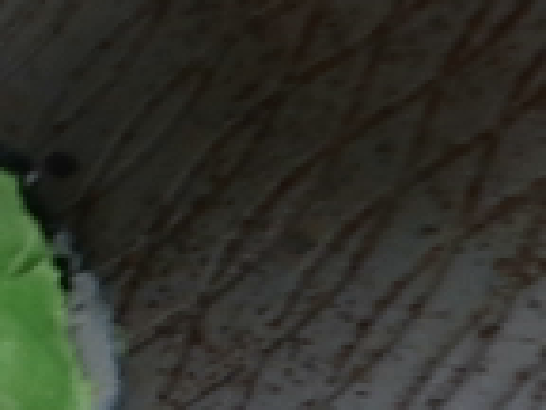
<question>Let me know the depth of pixel (210,267). Answer in cm. No need to be exact.</question>
<answer>~15cm</answer>
<question>What is the depth value of pixel (142,138)? Answer in cm. No need to be exact.</question>
<answer>~15cm</answer>
<question>What depth does the camera see pixel (521,17) at? Answer in cm. No need to be exact.</question>
<answer>~15cm</answer>
<question>Measure how far pixel (464,184) and pixel (346,70) are from each other. Answer in cm. No need to be exact.</question>
<answer>~2cm</answer>
<question>what's the real distance pixel (229,39) to pixel (123,218)
Answer in cm. No need to be exact.</question>
<answer>~3cm</answer>
